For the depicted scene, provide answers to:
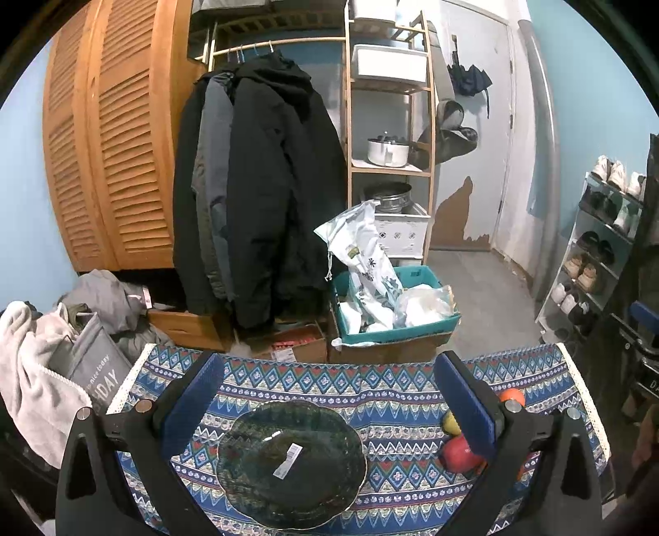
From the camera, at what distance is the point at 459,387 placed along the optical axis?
0.08 meters

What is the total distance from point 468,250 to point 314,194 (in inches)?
63.25

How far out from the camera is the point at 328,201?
2.270ft

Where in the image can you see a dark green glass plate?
[292, 461]

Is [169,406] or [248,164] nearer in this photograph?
[169,406]

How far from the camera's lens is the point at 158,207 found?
24.44 inches

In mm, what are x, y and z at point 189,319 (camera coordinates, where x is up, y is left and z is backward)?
(-158, 529, -857)

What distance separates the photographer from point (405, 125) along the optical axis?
0.91 m

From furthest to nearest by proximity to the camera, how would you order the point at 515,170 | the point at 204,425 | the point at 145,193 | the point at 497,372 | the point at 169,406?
the point at 515,170 > the point at 145,193 > the point at 497,372 > the point at 204,425 > the point at 169,406

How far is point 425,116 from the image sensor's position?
85.4cm

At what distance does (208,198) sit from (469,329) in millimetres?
1207

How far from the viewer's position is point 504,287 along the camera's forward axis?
1364mm

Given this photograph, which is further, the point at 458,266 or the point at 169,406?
the point at 458,266

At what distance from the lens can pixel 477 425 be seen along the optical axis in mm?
64

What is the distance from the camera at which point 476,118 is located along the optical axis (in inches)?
47.98

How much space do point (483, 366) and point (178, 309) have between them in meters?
1.04

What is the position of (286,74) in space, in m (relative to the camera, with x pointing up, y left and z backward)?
(0.543, 0.111, -0.505)

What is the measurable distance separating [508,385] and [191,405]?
0.62 meters
